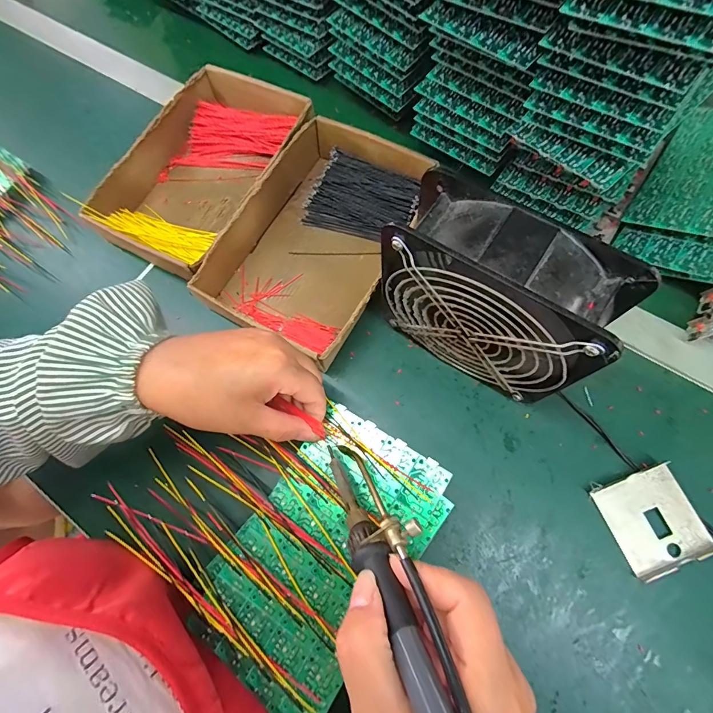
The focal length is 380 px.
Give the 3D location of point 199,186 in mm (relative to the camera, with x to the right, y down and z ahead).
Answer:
(-181, -196, 436)

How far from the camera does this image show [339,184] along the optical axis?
398 millimetres

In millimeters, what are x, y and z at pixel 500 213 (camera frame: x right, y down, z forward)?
(85, -84, 221)

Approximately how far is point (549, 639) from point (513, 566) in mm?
52

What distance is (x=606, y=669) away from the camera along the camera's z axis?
27.2 cm

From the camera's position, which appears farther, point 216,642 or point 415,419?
point 415,419

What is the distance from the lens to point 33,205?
43.7 cm

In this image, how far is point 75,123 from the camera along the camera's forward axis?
49.2cm

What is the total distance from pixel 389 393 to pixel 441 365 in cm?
5.5

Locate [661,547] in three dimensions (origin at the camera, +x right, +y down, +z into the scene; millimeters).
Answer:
(234, 146, 290)

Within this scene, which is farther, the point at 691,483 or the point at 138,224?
the point at 138,224

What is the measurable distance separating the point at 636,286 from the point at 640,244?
0.662 ft

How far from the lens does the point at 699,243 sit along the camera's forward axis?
0.346 m

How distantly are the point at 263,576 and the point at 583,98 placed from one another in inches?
16.73

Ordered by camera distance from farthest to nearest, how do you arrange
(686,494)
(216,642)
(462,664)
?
(686,494), (216,642), (462,664)

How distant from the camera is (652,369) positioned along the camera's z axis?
13.15 inches

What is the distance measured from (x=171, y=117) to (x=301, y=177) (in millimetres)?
161

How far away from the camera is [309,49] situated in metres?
0.452

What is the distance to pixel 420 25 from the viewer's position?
0.358 m

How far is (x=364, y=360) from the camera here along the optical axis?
35.6cm

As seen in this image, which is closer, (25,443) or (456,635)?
(456,635)

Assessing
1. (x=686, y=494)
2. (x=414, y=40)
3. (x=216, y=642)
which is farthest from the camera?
(x=414, y=40)

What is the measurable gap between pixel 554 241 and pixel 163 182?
430 mm
